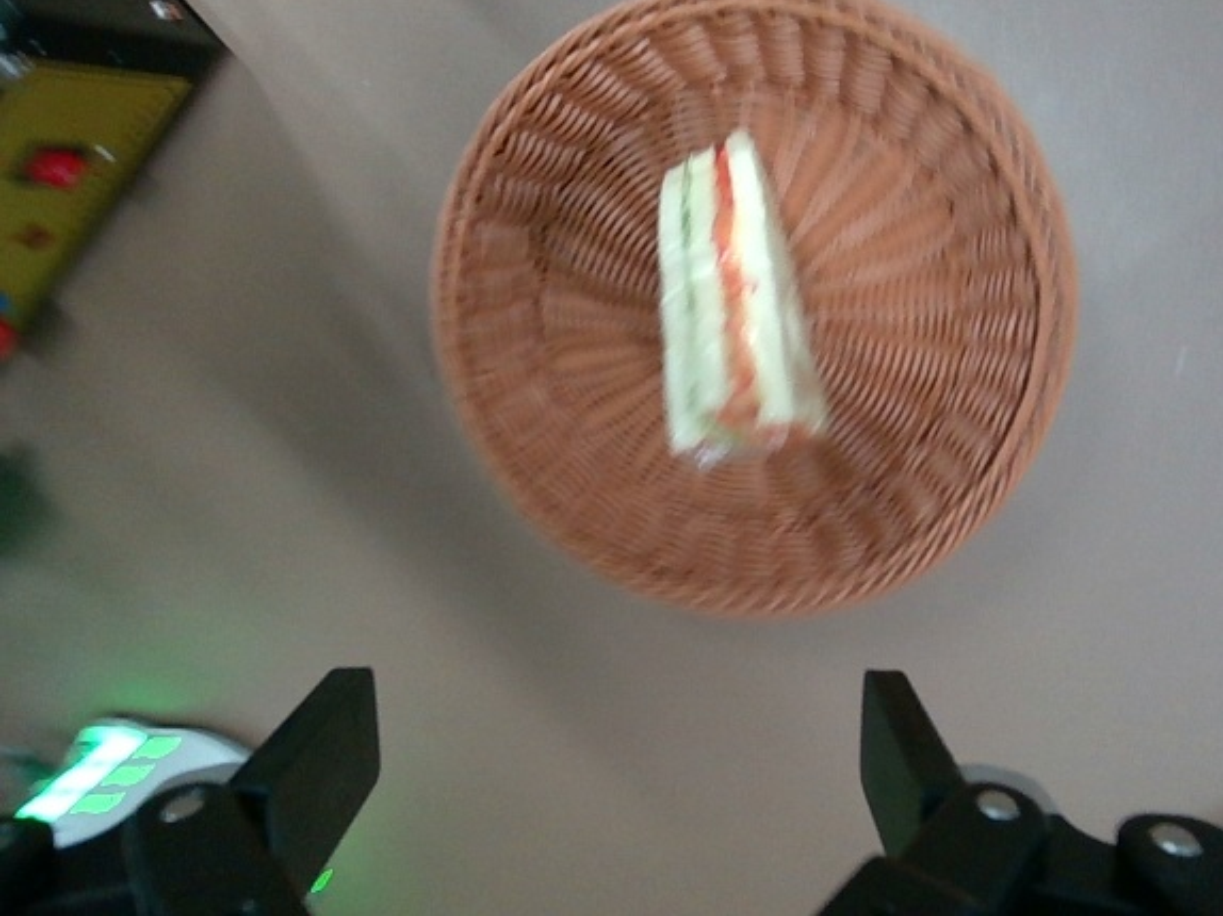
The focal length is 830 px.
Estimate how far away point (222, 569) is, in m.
0.538
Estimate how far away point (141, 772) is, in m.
0.544
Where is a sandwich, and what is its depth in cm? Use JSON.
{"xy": [734, 301], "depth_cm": 33.0}
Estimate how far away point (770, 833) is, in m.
0.520
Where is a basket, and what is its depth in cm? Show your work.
Location: (938, 214)
Opposite edges: (435, 297), (1074, 297)
Size in pixels = 1074 - 435 = 639 px
Actual size ≈ 28.8 cm
Distance = focal length * actual size / size in pixels = 830 * 28.8 / 639 = 37.4 cm
